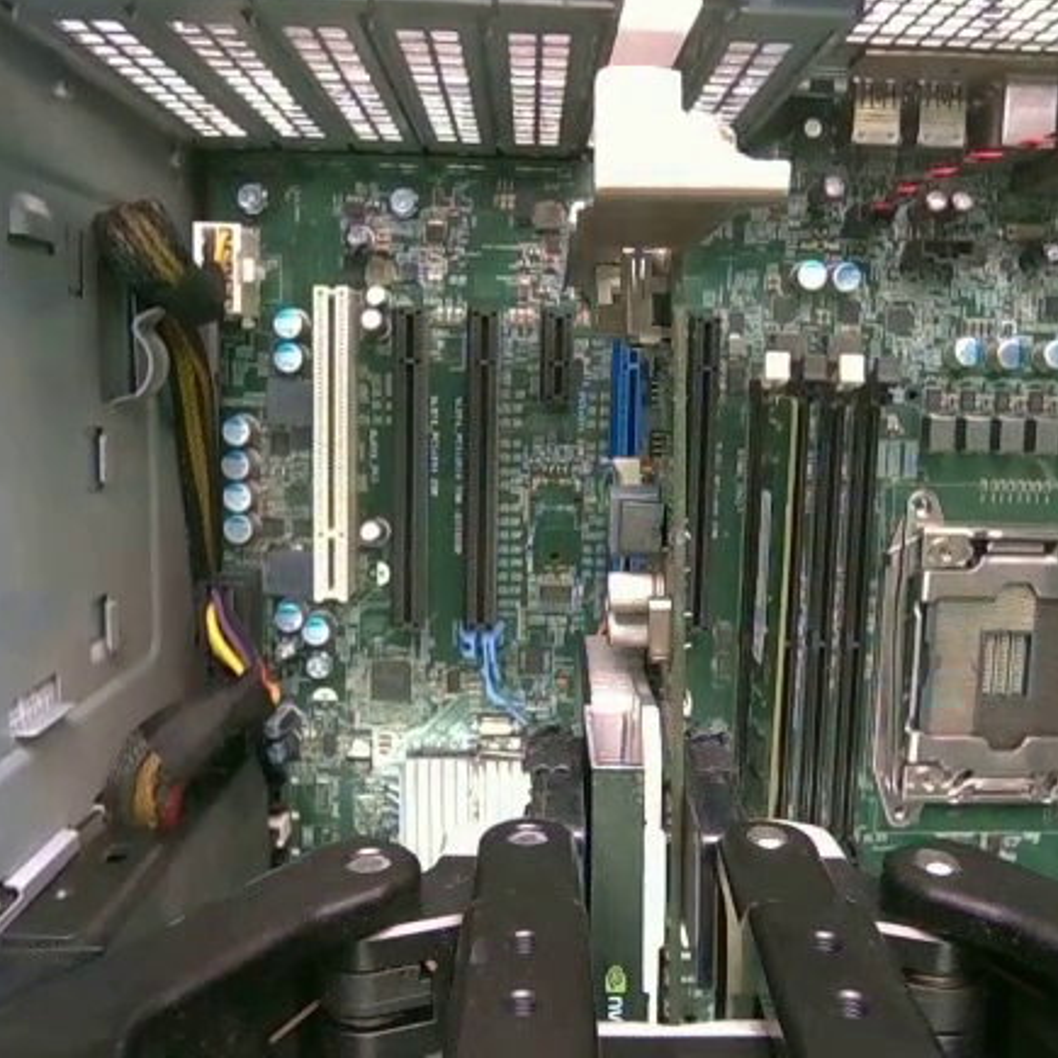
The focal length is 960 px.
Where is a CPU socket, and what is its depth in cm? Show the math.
Pixel: (1003, 618)
Opposite edges: (998, 801), (1006, 529)
Apparent size = √((1006 − 998)² + (801 − 529)²) = 272 px
Physical size ≈ 8.3 cm
Depth = focal length × physical size ÷ apparent size = 960 × 8.3 ÷ 272 = 29.3 cm
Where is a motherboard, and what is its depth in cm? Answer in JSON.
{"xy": [944, 414], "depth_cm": 27.7}
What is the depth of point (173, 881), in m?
0.198
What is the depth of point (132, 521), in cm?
23.3
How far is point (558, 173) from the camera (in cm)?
26.7
